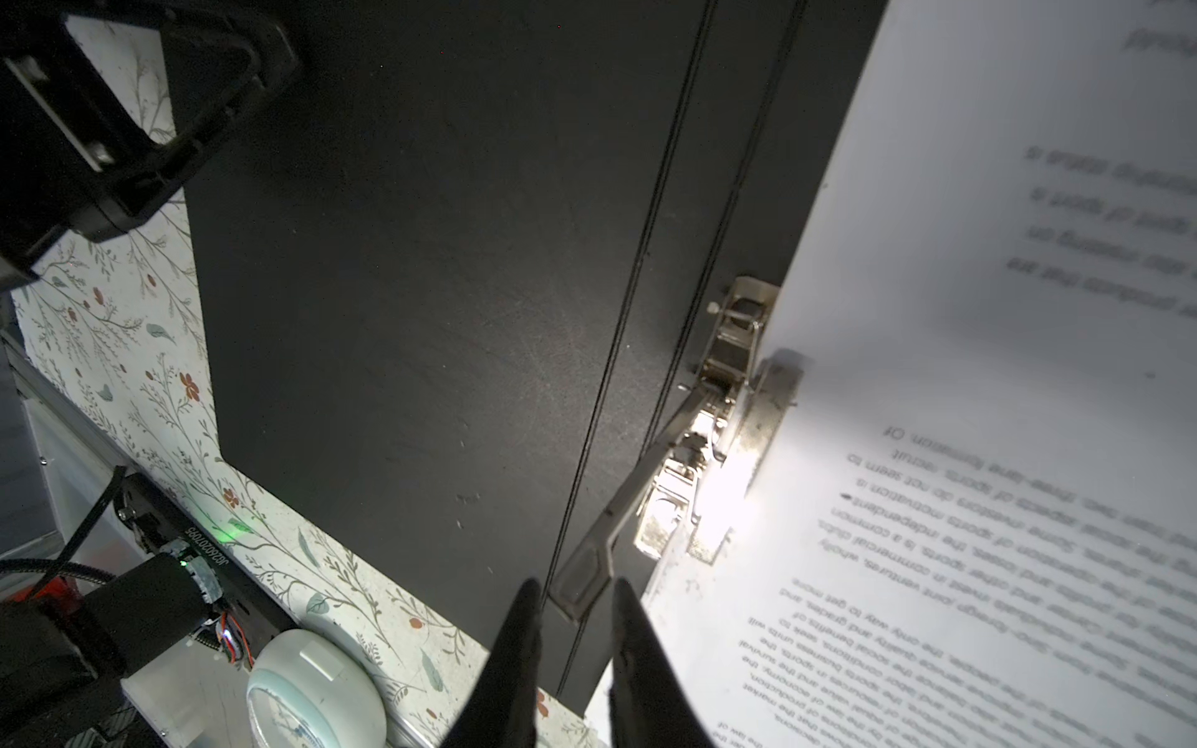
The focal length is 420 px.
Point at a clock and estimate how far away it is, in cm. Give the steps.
Pixel: (312, 693)
Edges: (246, 688), (376, 688)
Size in the image = 376 − 246 = 130 px
True size ≈ 8.4 cm
Depth = focal length × true size ÷ size in the image = 420 × 8.4 ÷ 130 = 27.1 cm
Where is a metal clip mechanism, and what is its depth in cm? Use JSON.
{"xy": [718, 388], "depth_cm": 12.5}
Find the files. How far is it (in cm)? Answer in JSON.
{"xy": [972, 323], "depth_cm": 9.7}
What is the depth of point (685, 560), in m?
0.148
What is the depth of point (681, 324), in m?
0.127
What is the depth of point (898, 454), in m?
0.111
